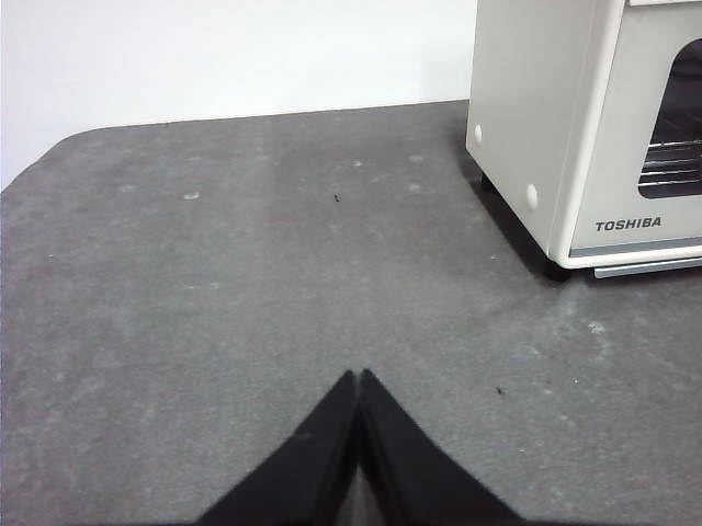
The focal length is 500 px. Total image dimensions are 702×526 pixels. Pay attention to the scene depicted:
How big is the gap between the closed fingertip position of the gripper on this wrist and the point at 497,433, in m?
0.15

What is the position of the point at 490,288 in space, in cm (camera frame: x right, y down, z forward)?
(9.1, 1.7, 34.6)

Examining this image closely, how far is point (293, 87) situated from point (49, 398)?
0.52 metres

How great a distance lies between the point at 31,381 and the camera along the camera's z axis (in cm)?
29.2

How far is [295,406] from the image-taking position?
26.8 cm

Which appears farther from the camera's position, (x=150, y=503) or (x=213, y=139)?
(x=213, y=139)

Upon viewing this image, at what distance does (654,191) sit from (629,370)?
10.6 cm

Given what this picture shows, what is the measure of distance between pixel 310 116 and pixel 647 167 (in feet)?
1.61

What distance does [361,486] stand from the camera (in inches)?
9.06

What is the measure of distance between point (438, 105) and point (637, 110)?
1.518 feet

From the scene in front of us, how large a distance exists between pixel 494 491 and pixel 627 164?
19.0cm

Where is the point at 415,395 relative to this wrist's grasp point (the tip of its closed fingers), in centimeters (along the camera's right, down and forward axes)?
(2.9, 4.2, 14.7)

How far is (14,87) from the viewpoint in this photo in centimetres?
63.8

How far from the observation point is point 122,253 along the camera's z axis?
0.41 meters

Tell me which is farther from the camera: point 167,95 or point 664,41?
point 167,95

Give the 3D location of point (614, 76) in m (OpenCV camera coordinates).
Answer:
(0.127, -0.094, 0.250)

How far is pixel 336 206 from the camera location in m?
0.46

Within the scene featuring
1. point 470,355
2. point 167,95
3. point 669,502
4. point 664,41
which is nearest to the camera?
point 669,502

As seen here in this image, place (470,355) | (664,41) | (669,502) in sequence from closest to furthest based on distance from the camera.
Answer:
(669,502) < (664,41) < (470,355)

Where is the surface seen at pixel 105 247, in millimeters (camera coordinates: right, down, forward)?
(-210, -14, 416)

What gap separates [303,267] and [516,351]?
0.544 ft

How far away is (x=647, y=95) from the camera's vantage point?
257mm

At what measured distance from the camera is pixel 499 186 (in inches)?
15.65

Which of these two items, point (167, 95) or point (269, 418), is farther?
point (167, 95)

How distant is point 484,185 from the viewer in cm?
47.1

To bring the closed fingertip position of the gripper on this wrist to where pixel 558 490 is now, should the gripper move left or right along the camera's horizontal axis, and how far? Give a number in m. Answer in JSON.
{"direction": "right", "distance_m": 0.088}

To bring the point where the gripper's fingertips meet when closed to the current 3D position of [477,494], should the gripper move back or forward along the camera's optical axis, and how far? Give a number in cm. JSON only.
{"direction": "back", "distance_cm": 5.4}
